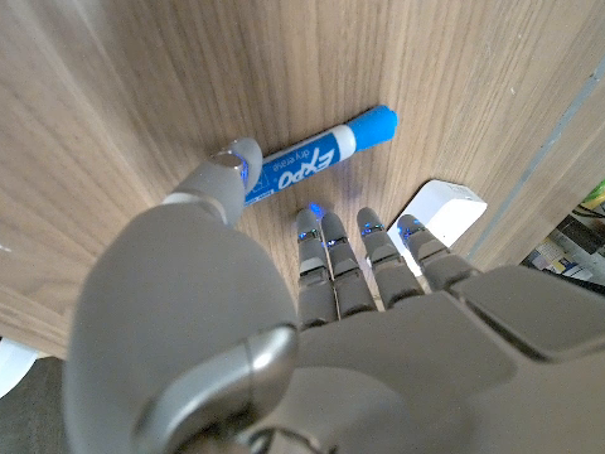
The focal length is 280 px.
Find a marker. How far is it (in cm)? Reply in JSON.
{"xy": [319, 154], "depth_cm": 14.4}
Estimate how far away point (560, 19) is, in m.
0.163
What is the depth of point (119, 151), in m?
0.111
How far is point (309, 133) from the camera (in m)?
0.144
